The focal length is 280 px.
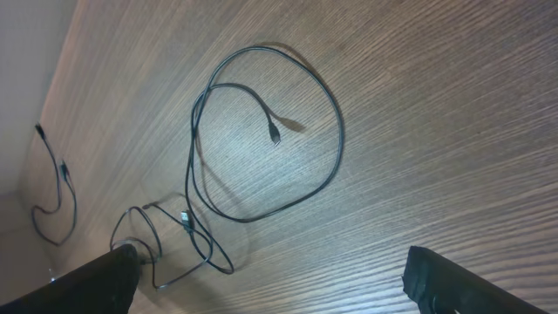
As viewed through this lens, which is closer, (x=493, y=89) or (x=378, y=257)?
(x=493, y=89)

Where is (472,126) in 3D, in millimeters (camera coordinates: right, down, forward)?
(147, -23, 210)

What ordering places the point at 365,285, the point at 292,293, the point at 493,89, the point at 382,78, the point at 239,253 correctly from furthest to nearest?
the point at 239,253
the point at 292,293
the point at 365,285
the point at 382,78
the point at 493,89

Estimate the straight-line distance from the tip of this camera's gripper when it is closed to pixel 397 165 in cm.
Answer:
18.6

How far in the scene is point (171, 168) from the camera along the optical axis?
0.412 m

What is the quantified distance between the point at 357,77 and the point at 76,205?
66.7 cm

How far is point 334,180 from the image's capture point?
28.1cm

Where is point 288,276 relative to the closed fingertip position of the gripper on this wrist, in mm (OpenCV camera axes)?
(15, 112, 250)

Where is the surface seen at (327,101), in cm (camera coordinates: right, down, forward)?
(4.8, -5.1, 26.4)

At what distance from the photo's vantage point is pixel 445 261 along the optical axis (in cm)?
7.9

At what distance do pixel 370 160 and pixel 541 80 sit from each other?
0.126 meters

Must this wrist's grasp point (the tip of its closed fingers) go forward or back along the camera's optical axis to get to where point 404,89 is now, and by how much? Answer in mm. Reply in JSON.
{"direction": "forward", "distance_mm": 133}

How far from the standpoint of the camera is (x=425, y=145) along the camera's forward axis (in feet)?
0.755

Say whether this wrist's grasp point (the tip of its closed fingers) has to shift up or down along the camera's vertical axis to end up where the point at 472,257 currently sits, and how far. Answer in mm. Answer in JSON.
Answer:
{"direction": "down", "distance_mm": 49}

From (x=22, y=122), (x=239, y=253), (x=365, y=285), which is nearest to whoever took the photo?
(x=365, y=285)

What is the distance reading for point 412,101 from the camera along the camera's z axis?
22.7 centimetres

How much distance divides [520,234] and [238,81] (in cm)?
28.4

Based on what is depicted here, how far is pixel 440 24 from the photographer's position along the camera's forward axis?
20.5cm

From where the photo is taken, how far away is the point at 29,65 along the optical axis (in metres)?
0.501

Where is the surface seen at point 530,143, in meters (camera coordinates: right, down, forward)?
(0.177, -0.009, 0.195)

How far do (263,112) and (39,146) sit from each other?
2.105ft

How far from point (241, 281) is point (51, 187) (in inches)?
22.66

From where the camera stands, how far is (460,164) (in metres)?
0.220

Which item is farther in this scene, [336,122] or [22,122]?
[22,122]

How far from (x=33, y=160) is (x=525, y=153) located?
0.921 metres

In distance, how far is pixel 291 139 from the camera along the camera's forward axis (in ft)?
0.965
